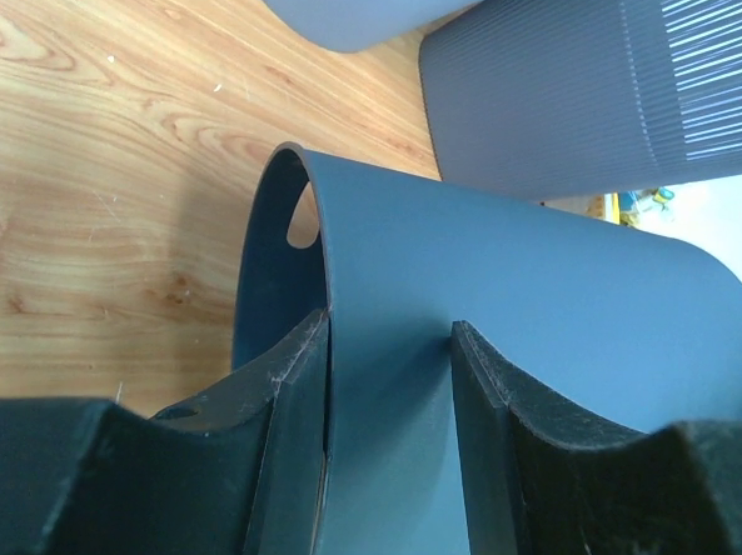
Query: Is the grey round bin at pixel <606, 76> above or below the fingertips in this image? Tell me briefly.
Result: The grey round bin at pixel <606, 76> appears above the fingertips in the image.
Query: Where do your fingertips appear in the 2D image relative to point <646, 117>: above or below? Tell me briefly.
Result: In the 2D image, the fingertips are below point <646, 117>.
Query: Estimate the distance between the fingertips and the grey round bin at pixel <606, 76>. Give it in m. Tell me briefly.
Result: 0.330 m, roughly.
